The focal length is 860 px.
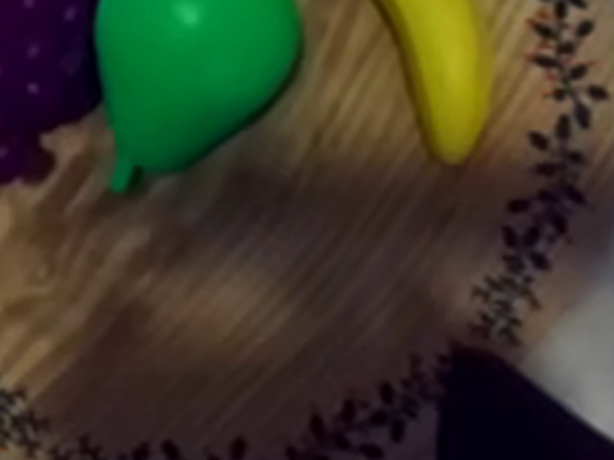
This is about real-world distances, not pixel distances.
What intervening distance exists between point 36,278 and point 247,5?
123mm

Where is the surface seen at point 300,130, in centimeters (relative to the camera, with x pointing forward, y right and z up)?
(28.9, -0.2, 3.3)

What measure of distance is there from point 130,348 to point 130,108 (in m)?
0.08

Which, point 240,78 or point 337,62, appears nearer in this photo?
point 240,78

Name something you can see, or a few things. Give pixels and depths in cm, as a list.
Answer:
- pear (190,45): 24.5 cm
- board (326,309): 27.6 cm

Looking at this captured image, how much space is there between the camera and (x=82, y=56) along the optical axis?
0.860 ft

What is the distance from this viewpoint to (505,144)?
0.28 meters

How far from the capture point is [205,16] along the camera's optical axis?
24.4cm

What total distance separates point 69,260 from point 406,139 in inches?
4.84

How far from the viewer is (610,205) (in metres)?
0.28

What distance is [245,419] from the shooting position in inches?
10.66

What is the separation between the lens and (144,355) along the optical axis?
281mm

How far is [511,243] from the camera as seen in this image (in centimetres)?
26.8

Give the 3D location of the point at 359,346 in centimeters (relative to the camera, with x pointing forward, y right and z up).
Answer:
(27.1, 1.7, -3.7)

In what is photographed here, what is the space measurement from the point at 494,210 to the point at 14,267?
0.17 metres

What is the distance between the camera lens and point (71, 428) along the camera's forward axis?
27.8 centimetres

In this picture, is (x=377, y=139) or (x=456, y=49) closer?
(x=456, y=49)
